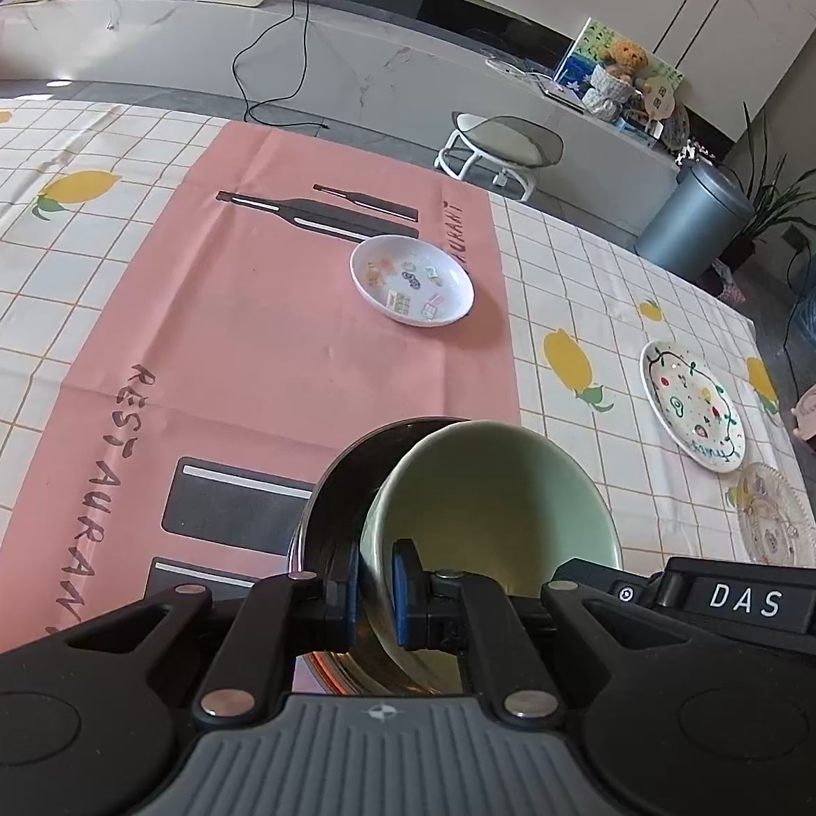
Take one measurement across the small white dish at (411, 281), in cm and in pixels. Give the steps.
Actual size ≈ 9.6 cm
Edge pixels: (350, 259), (472, 303)
Apparent size = √((472 - 350)² + (303 - 259)²) = 130 px
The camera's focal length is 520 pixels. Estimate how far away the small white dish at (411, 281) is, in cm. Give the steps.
Depth = focal length × actual size / apparent size = 520 × 9.6 / 130 = 38.4 cm
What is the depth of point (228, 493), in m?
0.258
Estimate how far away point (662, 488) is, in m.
0.358
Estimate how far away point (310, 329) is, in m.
0.332
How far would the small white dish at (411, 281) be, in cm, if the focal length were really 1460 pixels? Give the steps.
Depth = focal length × actual size / apparent size = 1460 × 9.6 / 130 = 107.8 cm
